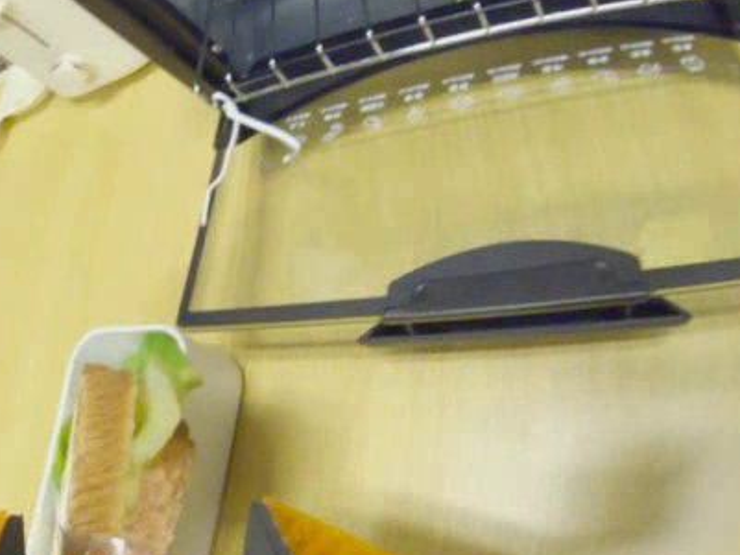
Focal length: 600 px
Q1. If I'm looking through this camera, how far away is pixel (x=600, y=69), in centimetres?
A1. ~25.0 cm

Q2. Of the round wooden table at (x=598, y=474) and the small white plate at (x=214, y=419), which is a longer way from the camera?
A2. The small white plate

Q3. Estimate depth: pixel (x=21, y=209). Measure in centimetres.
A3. ~39.0 cm

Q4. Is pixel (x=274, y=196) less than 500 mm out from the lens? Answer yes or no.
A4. Yes

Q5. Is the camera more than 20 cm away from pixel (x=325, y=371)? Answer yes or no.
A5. Yes

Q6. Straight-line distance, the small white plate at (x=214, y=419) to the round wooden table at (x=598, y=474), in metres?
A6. ~0.153 m

